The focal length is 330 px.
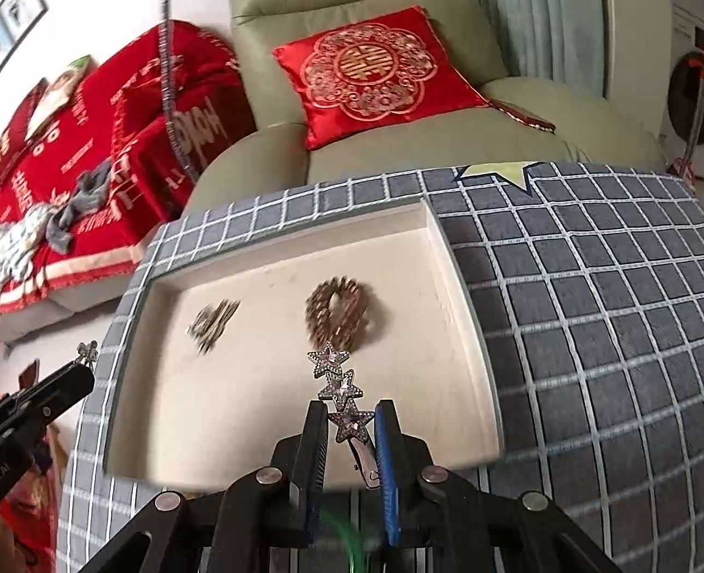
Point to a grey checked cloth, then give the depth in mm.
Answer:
(602,310), 203 mm

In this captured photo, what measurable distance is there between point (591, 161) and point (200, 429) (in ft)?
2.146

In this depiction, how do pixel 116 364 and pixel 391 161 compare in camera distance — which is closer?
pixel 116 364

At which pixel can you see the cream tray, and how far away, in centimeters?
(458, 305), 22.3 centimeters

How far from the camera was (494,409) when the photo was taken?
157 mm

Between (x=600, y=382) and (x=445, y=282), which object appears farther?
(x=445, y=282)

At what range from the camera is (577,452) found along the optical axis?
15.2 centimetres

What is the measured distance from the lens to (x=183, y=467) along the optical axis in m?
0.206

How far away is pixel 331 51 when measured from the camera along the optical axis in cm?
66.8

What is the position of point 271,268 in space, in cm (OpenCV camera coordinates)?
(-7.6, -1.8, 31.0)

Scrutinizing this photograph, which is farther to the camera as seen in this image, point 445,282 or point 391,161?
point 391,161

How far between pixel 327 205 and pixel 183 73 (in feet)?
3.703

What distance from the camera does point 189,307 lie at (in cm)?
31.1

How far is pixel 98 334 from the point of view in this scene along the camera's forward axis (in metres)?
1.228

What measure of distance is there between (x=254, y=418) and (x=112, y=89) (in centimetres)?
158.6

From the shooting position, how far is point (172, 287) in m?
0.326

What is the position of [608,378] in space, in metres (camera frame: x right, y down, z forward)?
(0.176, 0.056, 0.172)

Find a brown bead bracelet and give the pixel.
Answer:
(340, 308)

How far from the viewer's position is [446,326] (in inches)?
9.03

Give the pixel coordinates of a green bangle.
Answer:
[341,571]

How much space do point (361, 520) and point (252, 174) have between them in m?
0.589
